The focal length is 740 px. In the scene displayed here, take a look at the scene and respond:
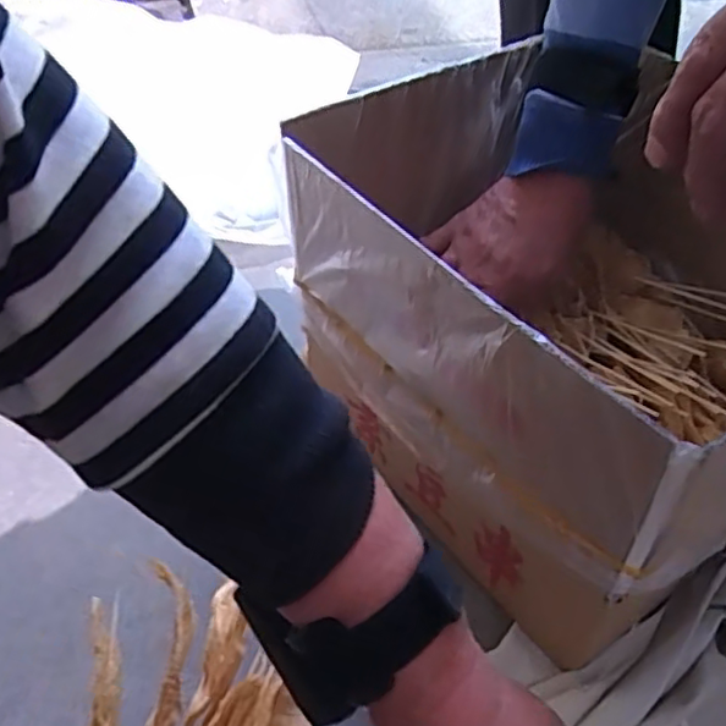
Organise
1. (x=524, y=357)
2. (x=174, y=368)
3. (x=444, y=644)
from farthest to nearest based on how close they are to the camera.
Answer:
(x=524, y=357), (x=444, y=644), (x=174, y=368)

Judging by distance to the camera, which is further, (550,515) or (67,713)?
(67,713)

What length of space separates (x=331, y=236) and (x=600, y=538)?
23.0cm

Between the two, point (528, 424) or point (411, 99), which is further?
point (411, 99)

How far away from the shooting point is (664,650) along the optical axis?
43.5cm

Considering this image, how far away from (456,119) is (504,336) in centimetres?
27.1

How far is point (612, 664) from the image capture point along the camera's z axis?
434 millimetres

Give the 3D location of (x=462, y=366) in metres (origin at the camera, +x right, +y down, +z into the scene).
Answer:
(0.052, 0.002, 0.379)

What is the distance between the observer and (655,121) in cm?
31.5

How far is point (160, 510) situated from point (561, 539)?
8.27 inches

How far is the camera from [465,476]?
0.431 metres

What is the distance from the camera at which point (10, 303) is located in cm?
21.2

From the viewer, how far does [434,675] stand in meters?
0.244

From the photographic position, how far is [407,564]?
0.248 m

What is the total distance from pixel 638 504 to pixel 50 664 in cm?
36.7

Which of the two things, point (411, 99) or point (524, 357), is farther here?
point (411, 99)

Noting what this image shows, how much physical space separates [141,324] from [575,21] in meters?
0.398

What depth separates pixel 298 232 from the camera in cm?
47.6

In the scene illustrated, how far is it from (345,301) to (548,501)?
183mm

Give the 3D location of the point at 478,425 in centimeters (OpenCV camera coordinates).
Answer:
(6.3, 3.4, 39.4)

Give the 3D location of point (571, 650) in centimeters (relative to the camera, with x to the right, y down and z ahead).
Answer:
(12.9, 17.9, 43.6)

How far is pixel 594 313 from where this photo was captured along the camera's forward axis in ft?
1.828

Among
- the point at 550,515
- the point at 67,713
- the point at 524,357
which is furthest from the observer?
the point at 67,713
